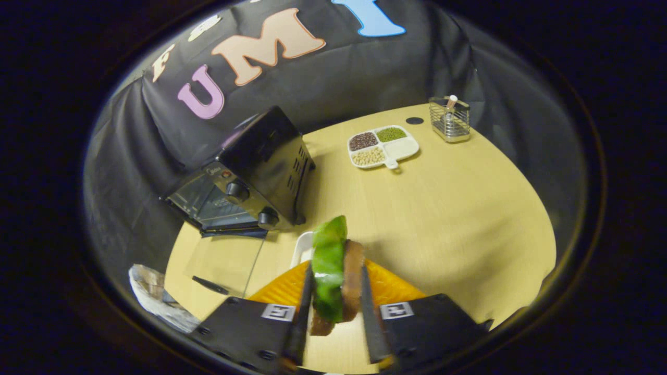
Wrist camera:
**Out of the spot at (222, 96) and the boxy black metal toaster oven at pixel (255, 172), which is closer in?**
the boxy black metal toaster oven at pixel (255, 172)

**Are the camera and the spot at (409, 239) separated by more than 0.4 m? Answer yes or no.**
no

**From the camera, how far is the ribbed orange mat at pixel (388, 286)?**
0.092 m

**Tell me which of the pale wood-grain tabletop at pixel (458, 219) and the spot at (362, 179) is more distant from the lens.**
the spot at (362, 179)

**From where the camera is, is the white rectangular plate at pixel (303, 249) the more distant one compared to the spot at (392, 122)? Answer yes or no.**
no

**How far does the camera sit from the spot at (266, 154)?**
0.254 m

**From where this photo was taken, how far away is the spot at (236, 102)?**
0.511 m

**Please report the distance between the lens and the spot at (380, 99).**
0.502 m

